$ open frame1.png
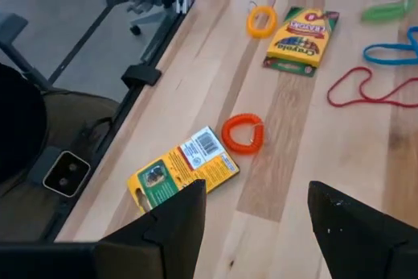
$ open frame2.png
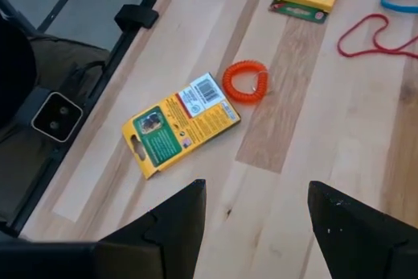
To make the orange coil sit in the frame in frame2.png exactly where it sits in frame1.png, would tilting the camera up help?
Yes
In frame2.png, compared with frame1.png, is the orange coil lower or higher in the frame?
Higher
